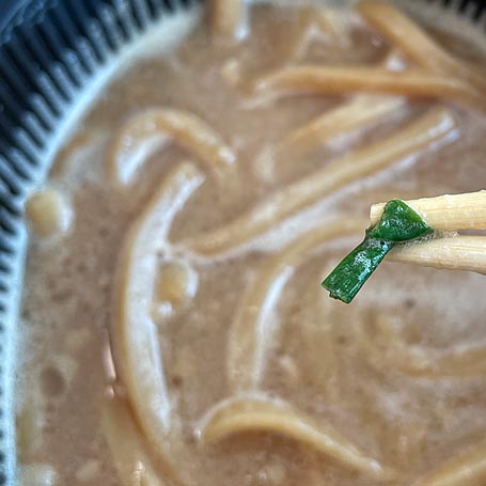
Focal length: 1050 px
Operator: Say the depth of the green onion piece.
A: 18.6 cm
B: 9.7 cm
Robot: A
Operator: What's the range from the camera to the pale yellow noodle at (139,306)?
A: 13.4 cm
B: 35.1 cm
C: 21.7 cm
Robot: C
Operator: Give me the range from the camera to the noodle loop at (163,132).
A: 12.1 cm
B: 23.5 cm
Robot: B
Operator: I want to know how far the surface at (85,6) is from the camera.
A: 41.0 cm
B: 71.4 cm
C: 23.5 cm
Robot: C
Operator: The surface at (14,331): less than 10 cm from camera?
A: Yes
B: No
Robot: B
